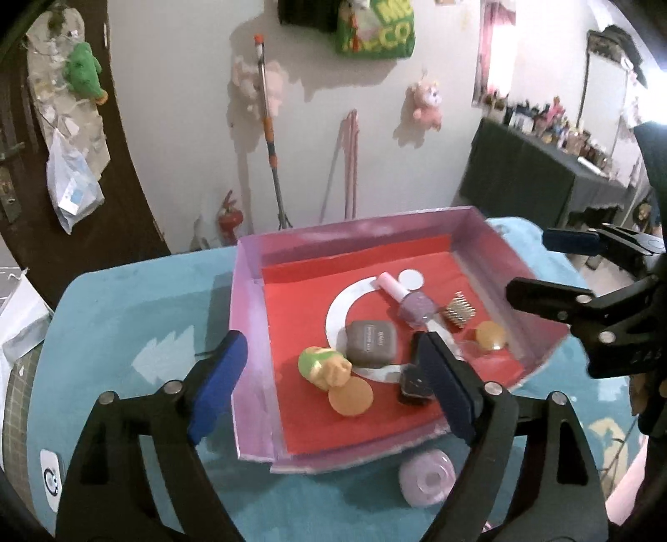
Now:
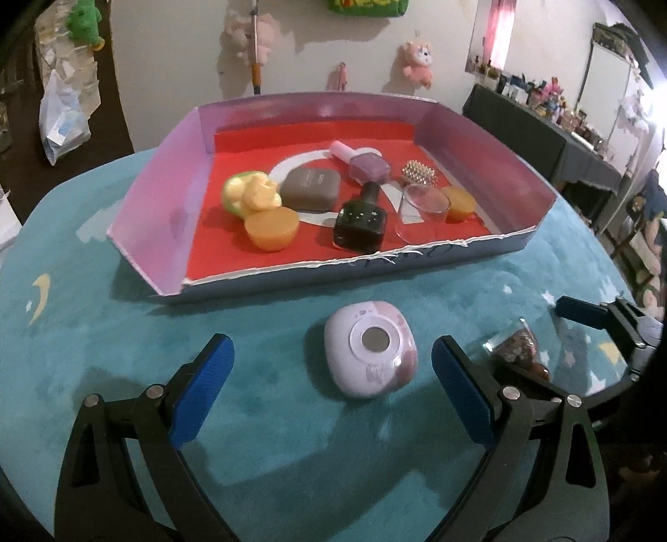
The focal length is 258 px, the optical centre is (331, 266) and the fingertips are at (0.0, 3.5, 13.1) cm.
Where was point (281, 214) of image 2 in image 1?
[356, 387]
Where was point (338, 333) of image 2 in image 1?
[409, 481]
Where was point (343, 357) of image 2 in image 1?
[414, 493]
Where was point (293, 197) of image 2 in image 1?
[360, 360]
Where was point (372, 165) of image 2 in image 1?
[420, 308]
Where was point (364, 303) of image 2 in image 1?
[423, 453]
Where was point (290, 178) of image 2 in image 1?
[353, 337]
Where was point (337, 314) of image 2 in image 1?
[405, 464]
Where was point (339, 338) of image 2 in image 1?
[411, 484]
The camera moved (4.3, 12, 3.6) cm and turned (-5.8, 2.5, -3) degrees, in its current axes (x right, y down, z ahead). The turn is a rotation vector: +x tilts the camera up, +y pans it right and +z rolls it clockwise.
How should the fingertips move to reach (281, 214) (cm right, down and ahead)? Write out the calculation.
Match in image 1: (356, 387)
Lens distortion: too large to triangulate
Depth ≈ 17.7 cm
Right of the camera = (x − centre x) × depth / focal length = (281 − 331) × 17.7 / 258 = -3.4 cm
Down from the camera = (y − centre y) × depth / focal length = (214 − 266) × 17.7 / 258 = -3.6 cm
From the fingertips = (right, down, depth) − fingertips = (-3.4, -3.6, 17.7) − (0.0, 3.5, 13.1) = (-3.4, -7.1, 4.6) cm
Is that point where the fingertips would close? no
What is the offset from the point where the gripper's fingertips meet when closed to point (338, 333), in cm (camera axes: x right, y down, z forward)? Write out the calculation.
Match in image 1: (409, 481)
Lens distortion: too large to triangulate
Depth ≈ 12.2 cm
Right of the camera = (x − centre x) × depth / focal length = (338 − 331) × 12.2 / 258 = 0.3 cm
Down from the camera = (y − centre y) × depth / focal length = (333 − 266) × 12.2 / 258 = 3.2 cm
From the fingertips = (right, down, depth) − fingertips = (0.3, 3.2, 12.2) − (0.0, 3.5, 13.1) = (0.3, -0.3, -0.9) cm
Is that point where the fingertips would close? yes
